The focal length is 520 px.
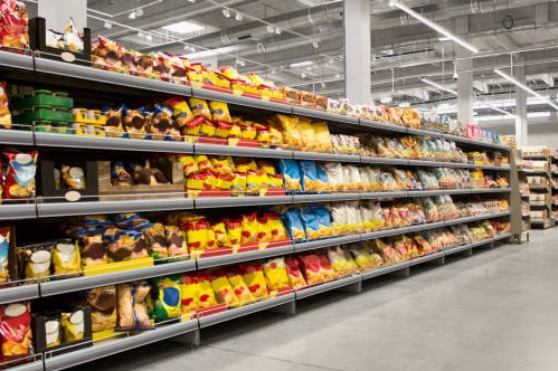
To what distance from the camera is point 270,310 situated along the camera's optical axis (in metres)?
4.47

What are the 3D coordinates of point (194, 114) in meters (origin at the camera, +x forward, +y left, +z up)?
(3.55, 0.58, 0.48)

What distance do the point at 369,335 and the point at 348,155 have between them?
1.91m

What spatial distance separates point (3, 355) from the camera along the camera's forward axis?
2440 millimetres

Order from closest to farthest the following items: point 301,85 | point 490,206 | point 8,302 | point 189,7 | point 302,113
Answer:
point 8,302
point 302,113
point 490,206
point 189,7
point 301,85

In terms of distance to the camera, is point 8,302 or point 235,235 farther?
point 235,235

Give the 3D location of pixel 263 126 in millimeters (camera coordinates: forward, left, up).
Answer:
(4188, 126, 471)

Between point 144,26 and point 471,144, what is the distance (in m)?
7.70

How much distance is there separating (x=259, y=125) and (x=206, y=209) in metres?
0.80

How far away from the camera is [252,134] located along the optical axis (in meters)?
4.03

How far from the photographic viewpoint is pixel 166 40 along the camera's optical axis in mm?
14585

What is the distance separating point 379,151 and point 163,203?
3131mm

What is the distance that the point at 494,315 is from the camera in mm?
4297

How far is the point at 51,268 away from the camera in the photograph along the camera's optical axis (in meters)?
2.70

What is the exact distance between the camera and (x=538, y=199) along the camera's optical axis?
41.4 ft

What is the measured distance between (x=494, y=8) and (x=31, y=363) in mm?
10768

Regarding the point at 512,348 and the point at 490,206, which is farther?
the point at 490,206

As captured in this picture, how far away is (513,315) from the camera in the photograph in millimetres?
4289

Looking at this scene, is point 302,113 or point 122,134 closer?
point 122,134

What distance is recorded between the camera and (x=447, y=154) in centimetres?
728

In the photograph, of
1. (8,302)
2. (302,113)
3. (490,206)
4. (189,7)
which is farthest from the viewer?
(189,7)

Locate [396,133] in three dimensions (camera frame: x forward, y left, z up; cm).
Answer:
(651, -146, 64)

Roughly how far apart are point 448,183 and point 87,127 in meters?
5.57
